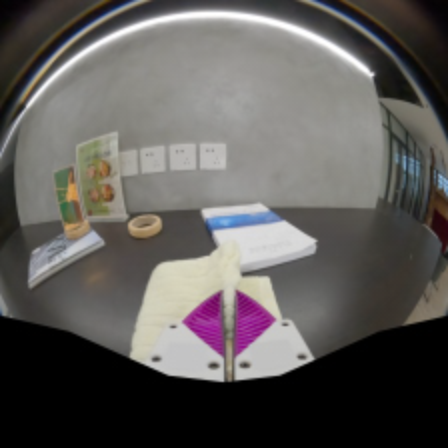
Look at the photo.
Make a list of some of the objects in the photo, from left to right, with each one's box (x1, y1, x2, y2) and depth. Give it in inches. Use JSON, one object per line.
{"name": "white wall socket", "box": [120, 150, 138, 176], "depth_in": 20.5}
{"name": "beige tape roll", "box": [128, 214, 162, 238], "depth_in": 19.6}
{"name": "white wall socket", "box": [140, 146, 166, 174], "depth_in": 21.0}
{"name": "white wall socket", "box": [170, 144, 196, 170], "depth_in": 21.5}
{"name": "white wall socket", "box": [200, 144, 226, 170], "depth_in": 22.1}
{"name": "white blue book", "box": [202, 204, 318, 272], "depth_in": 15.7}

